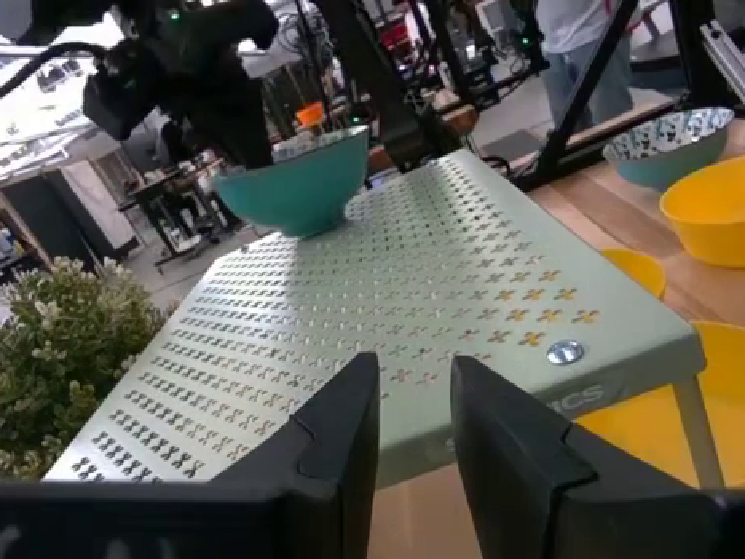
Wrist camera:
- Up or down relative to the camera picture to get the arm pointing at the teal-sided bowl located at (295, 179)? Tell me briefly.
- Up, in the camera frame.
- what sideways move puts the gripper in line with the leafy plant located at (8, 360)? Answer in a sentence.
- My estimate is 0.236 m to the left.
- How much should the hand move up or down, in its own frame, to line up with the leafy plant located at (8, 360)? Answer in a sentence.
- You'd move 0.090 m down.
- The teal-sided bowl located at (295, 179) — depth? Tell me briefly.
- Around 0.309 m.
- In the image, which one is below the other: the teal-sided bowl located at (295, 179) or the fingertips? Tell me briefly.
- The fingertips appear below the teal-sided bowl located at (295, 179) in the image.
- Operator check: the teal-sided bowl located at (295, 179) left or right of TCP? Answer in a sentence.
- It's left for the teal-sided bowl located at (295, 179).
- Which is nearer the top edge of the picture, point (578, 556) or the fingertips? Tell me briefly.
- The fingertips are closer to the top edge than point (578, 556).
